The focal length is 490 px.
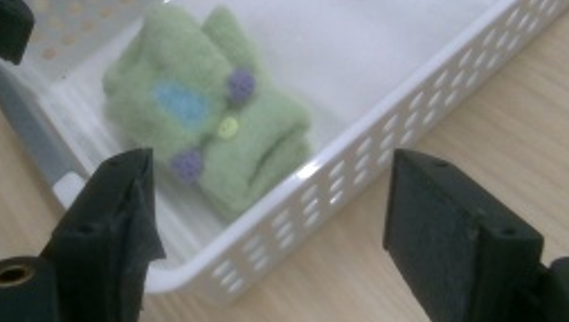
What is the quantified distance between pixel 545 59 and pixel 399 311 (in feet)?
0.51

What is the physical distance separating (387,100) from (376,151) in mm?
44

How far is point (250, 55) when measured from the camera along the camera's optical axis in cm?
24.8

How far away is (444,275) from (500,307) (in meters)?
0.01

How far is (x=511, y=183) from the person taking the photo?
243mm

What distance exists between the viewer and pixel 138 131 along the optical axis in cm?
23.2

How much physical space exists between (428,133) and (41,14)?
230 millimetres

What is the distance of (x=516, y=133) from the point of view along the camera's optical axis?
0.25 metres

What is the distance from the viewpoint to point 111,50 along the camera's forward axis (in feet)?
1.03

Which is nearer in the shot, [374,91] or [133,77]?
[133,77]

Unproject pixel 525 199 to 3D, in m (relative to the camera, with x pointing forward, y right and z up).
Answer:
(0.239, 0.109, -0.017)

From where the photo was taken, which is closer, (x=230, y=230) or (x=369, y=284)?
(x=230, y=230)

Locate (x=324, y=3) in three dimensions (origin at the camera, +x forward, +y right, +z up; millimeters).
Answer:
(309, 24, 99)

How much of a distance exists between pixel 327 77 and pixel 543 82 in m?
0.11

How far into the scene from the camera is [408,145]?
24.6cm

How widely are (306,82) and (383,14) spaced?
6.4 centimetres

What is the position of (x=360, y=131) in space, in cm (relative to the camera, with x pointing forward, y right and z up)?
(17.1, 2.5, 1.0)

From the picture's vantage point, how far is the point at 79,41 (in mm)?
303

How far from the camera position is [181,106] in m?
0.22

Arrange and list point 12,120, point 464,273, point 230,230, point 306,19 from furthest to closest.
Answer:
point 306,19, point 12,120, point 230,230, point 464,273

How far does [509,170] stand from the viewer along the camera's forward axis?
0.25 meters

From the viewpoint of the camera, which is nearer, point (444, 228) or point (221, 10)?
point (444, 228)

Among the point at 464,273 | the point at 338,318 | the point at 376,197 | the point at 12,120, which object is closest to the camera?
the point at 464,273
